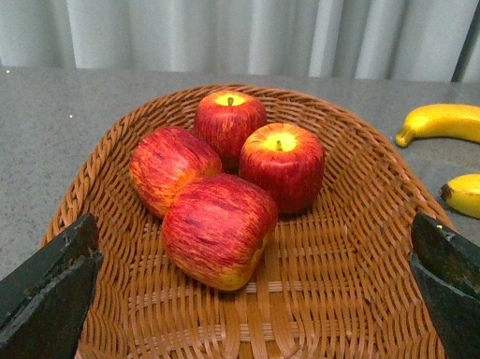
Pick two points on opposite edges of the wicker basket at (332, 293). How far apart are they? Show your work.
True size ≈ 24.0 cm
Edge pixels: (50, 221), (449, 220)
Apparent size = √((449 − 50)² + (221 − 220)²) = 399 px
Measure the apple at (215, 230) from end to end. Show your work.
True size ≈ 6.6 cm
Edge pixels: (192, 277), (241, 181)
Apparent size = √((241 − 192)² + (277 − 181)²) = 108 px
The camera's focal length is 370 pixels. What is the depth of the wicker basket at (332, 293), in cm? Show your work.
Depth = focal length × true size / apparent size = 370 × 24.0 / 399 = 22.3 cm
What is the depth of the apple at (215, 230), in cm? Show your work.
Depth = focal length × true size / apparent size = 370 × 6.6 / 108 = 22.6 cm
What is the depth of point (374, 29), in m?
0.589
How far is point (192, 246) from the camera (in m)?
0.219
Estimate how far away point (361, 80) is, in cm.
62.1
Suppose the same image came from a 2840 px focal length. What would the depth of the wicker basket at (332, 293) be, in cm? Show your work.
Depth = focal length × true size / apparent size = 2840 × 24.0 / 399 = 170.8 cm
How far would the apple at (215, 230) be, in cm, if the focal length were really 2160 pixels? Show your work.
Depth = focal length × true size / apparent size = 2160 × 6.6 / 108 = 132.0 cm
